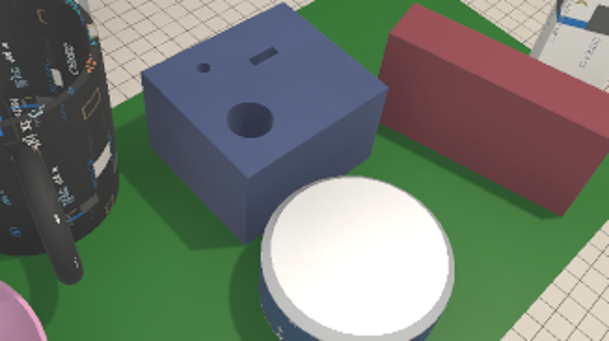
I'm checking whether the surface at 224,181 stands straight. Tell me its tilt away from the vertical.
~0°

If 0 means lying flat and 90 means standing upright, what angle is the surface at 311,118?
~0°

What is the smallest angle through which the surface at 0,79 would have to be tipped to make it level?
~88°

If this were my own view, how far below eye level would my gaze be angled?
~53°

